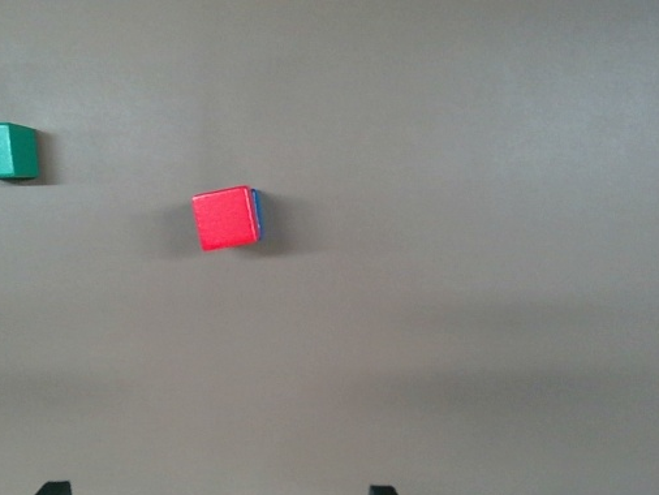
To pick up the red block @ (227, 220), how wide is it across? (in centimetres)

Approximately 5.6 centimetres.

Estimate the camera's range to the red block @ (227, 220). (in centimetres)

Depth: 44.7 centimetres.

